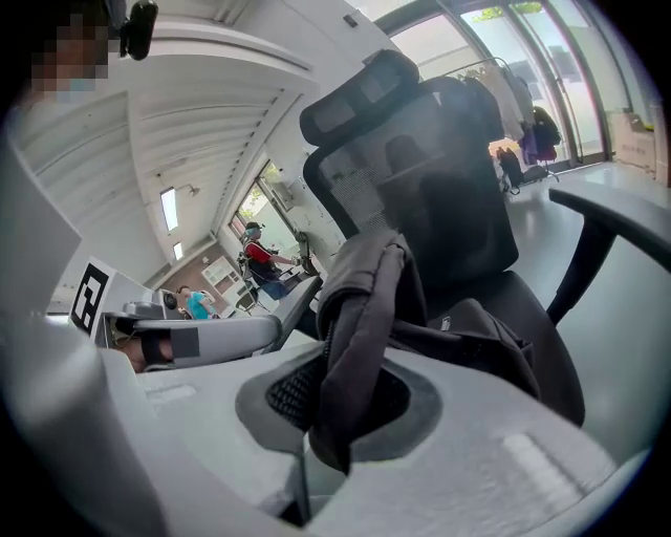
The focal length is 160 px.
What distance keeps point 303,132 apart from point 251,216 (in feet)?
13.837

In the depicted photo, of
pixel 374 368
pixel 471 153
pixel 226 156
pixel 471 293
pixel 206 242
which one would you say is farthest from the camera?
pixel 206 242

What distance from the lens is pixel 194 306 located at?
99.91 inches

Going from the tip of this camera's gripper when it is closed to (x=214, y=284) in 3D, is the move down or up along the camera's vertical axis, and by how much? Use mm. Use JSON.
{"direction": "down", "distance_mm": 639}

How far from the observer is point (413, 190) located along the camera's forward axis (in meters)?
0.359

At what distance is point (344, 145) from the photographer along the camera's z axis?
15.50 inches

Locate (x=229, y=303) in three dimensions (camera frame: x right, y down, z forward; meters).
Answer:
(-3.719, 1.340, 4.628)

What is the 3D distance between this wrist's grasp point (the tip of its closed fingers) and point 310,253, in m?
2.549

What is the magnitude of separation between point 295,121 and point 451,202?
8.297 ft

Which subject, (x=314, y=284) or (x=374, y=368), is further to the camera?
(x=314, y=284)

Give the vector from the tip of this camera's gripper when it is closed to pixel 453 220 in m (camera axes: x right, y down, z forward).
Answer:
(0.291, -0.161, 0.235)

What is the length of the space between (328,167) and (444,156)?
319 millimetres

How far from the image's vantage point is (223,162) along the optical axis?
2.167 metres

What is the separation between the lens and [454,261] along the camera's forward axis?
1.263ft

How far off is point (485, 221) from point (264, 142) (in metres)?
3.089

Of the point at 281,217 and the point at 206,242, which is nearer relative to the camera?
the point at 281,217

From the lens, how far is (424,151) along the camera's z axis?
0.310m

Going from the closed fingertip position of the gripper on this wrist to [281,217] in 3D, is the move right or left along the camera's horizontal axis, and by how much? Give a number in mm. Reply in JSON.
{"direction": "left", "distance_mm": 1293}

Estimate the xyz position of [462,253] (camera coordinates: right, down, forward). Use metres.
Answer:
(0.330, -0.028, 0.364)

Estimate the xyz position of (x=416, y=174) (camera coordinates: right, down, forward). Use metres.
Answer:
(0.190, -0.221, 0.341)

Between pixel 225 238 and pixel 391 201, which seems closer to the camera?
pixel 391 201

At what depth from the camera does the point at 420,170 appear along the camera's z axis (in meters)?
0.332

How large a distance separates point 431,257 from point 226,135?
9.577 ft

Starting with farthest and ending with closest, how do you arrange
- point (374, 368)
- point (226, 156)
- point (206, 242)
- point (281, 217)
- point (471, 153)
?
point (206, 242) > point (281, 217) > point (226, 156) > point (471, 153) > point (374, 368)

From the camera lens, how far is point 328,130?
1.242 feet

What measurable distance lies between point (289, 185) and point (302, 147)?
2.055ft

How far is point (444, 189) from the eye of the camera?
323 millimetres
